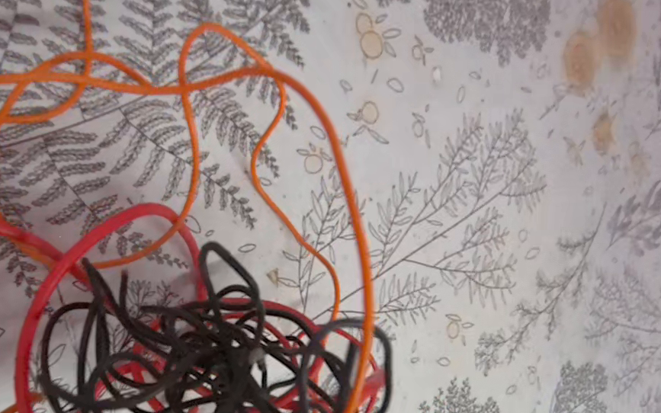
Pixel x=254, y=72 appears at a camera distance of 0.181 meters.
The depth of pixel x=309, y=179 is 0.195 meters.
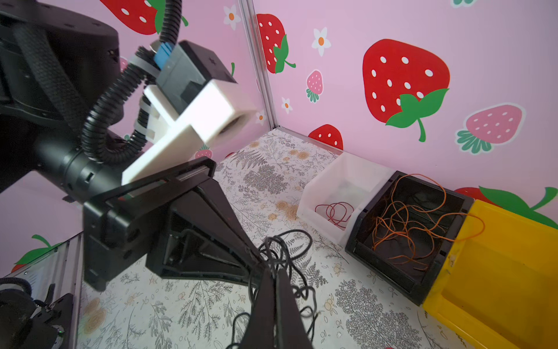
Pixel x=480, y=214 appears at a camera distance of 0.309 meters.
The depth of pixel x=325, y=94 is 0.595 meters.
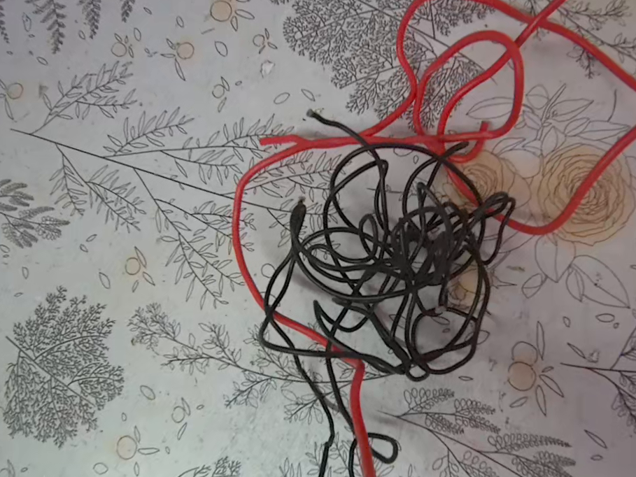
Pixel x=449, y=39 appears at a camera distance of 0.209 meters.
The depth of pixel x=171, y=112 is 0.232 meters.
